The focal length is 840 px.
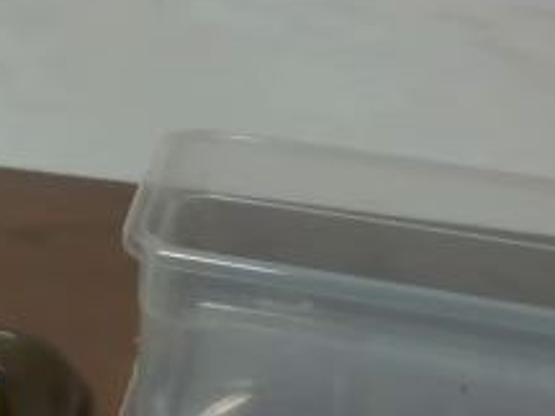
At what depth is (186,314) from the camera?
0.33 m

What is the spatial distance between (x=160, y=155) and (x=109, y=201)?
0.21 m

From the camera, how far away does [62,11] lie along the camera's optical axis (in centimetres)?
57.2

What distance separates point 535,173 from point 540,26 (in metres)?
0.10

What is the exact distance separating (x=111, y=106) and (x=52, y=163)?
2.52 inches

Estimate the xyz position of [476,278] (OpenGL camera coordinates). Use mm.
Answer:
(97, -36, -437)

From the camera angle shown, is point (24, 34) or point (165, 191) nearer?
point (165, 191)

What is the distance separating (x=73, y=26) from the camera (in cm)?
57.6

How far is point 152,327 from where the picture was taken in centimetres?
33.3

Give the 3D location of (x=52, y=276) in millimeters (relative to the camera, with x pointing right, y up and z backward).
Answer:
(-133, -40, -478)

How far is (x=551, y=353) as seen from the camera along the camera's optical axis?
339 millimetres

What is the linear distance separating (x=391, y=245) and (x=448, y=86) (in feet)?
0.68

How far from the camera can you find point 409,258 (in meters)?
0.43

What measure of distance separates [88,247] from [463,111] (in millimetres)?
276

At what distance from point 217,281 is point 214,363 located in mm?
52

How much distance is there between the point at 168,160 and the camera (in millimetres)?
384

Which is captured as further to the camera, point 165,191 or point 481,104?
point 481,104

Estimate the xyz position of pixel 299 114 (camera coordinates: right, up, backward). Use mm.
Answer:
(12, 65, -606)

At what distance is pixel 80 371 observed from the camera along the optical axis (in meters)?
0.40

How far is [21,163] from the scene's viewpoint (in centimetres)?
61.3
